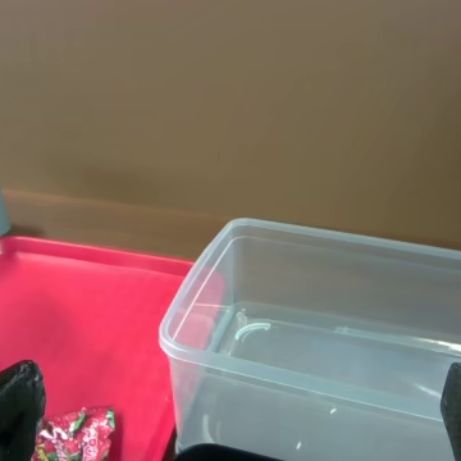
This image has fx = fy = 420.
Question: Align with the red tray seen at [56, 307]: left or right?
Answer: Left.

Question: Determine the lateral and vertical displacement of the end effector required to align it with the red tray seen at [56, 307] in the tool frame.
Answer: Left by 0.184 m, down by 0.166 m.

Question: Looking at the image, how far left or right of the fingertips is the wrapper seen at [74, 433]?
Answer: Left by 0.114 m.

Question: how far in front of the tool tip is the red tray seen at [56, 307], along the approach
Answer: About 0.262 m.

